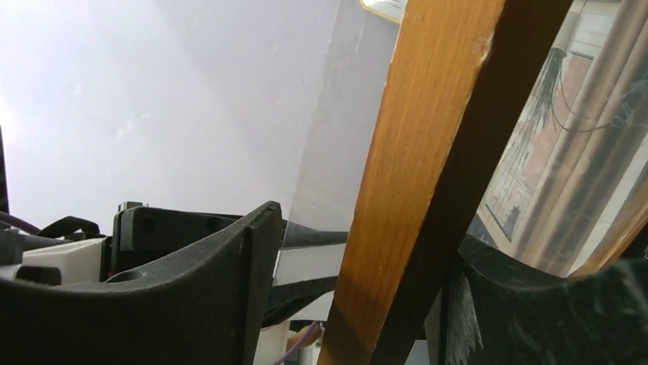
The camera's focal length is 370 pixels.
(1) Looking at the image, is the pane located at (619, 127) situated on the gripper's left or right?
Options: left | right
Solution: right
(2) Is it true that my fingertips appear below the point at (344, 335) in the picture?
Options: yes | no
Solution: no
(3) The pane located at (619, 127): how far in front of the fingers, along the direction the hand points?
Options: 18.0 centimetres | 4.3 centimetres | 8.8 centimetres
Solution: 18.0 centimetres
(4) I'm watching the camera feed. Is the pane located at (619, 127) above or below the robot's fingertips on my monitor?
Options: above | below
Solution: above
